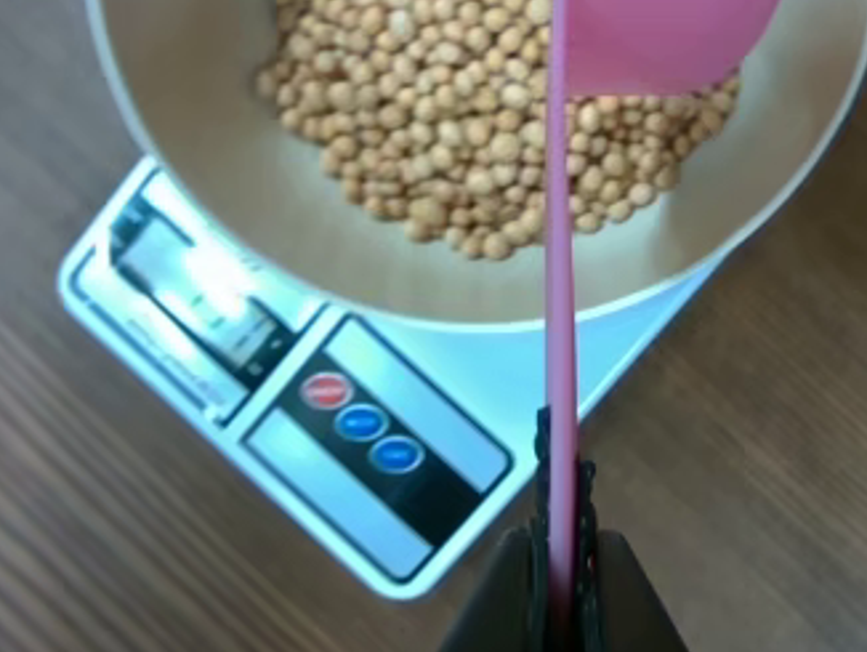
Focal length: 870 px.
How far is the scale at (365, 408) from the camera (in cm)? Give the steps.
Real span ≈ 15.1 cm
Edge pixels: (131, 171), (505, 503)
Span in pixels = √((505 - 131)² + (503 - 171)²) = 500 px
Distance = focal length × real span / span in pixels = 870 × 15.1 / 500 = 26.3 cm
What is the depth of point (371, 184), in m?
0.23
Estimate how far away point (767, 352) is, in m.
0.28
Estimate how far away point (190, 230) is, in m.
0.26
